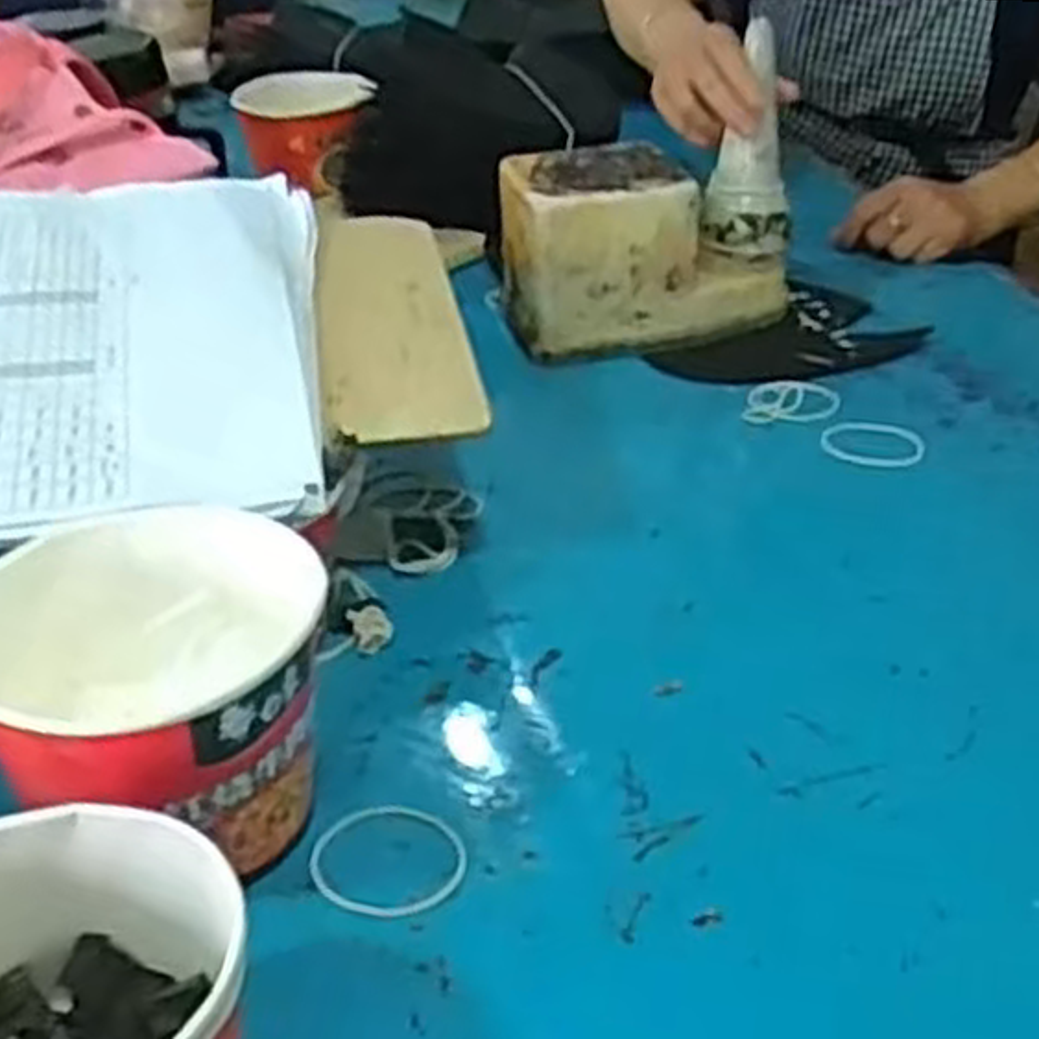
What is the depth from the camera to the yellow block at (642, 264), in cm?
94.0
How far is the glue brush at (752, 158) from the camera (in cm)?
92.7
